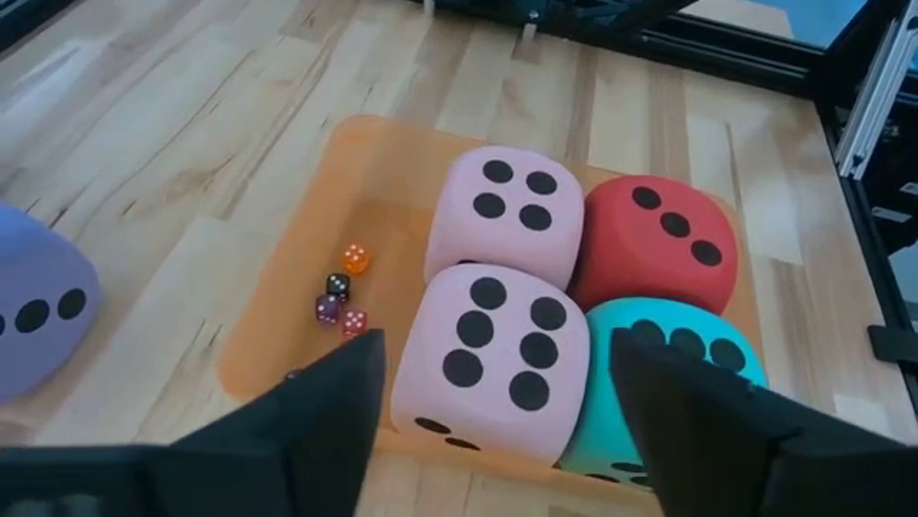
[request] Would the centre of the photo get closer to the purple die seen at 49,280 if the purple die seen at 49,280 were nudged slightly rightward?
[reply] yes
[request] To guard the purple die seen at 49,280 against a sideways collision with the tiny dice seen at 355,316, on which side of the purple die seen at 49,280 should a bumper go, right or left?
[reply] right
